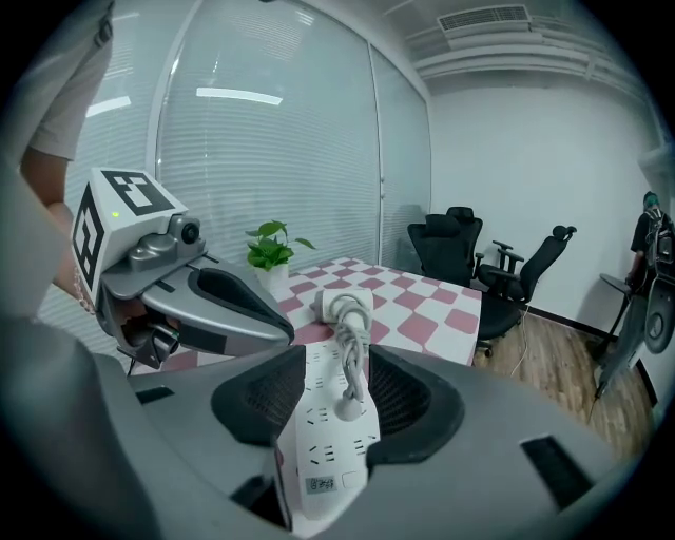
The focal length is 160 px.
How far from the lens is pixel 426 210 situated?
159.4 cm

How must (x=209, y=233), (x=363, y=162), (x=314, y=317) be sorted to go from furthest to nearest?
(x=363, y=162), (x=209, y=233), (x=314, y=317)

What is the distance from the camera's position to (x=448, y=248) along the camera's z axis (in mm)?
1103

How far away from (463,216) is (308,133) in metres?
1.856

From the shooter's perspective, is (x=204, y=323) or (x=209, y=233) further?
(x=209, y=233)

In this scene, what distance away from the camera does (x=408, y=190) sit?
1.214m

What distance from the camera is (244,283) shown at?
0.426ft

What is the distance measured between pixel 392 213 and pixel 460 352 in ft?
3.479

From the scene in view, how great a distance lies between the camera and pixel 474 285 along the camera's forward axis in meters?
1.644

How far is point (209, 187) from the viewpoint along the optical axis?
1.282 ft

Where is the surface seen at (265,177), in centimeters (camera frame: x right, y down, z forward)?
(-26.7, -32.4, 50.5)

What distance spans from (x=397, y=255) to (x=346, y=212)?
27.31 inches

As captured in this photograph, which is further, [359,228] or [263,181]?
[359,228]

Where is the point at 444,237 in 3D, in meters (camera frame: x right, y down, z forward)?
(0.842, -0.230, 1.122)

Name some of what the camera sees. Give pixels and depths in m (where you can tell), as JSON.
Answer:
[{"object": "round plug", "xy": [347, 400]}, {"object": "white pot", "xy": [272, 280], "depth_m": 0.430}, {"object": "leafy green plant", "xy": [272, 242], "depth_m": 0.450}]

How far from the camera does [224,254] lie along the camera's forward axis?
0.476 meters

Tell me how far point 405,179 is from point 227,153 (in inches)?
48.55

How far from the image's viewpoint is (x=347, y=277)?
1.849ft
